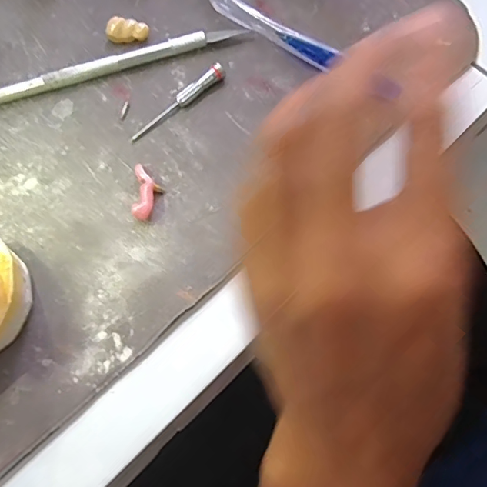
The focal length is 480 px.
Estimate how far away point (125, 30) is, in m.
0.258
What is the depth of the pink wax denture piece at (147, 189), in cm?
22.9
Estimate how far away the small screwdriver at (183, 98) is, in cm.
24.6
